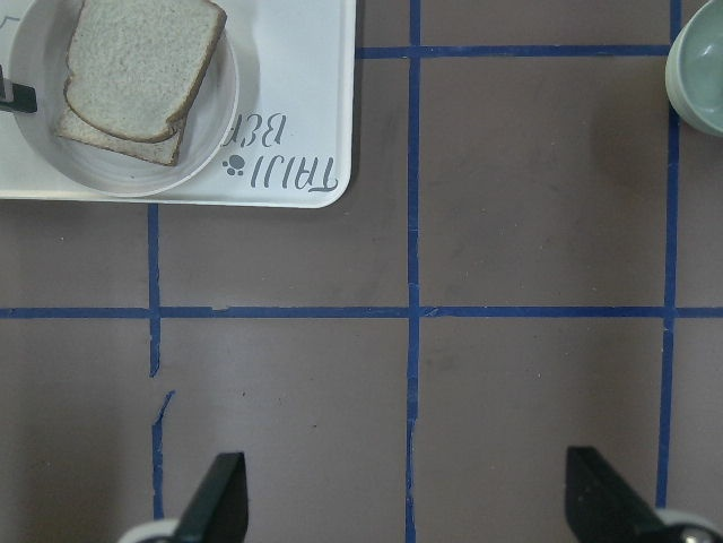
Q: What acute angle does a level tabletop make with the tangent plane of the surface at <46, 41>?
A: about 36 degrees
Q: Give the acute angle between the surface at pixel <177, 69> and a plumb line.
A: about 84 degrees
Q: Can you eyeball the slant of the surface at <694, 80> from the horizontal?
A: about 19 degrees
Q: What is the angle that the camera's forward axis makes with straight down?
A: about 3 degrees
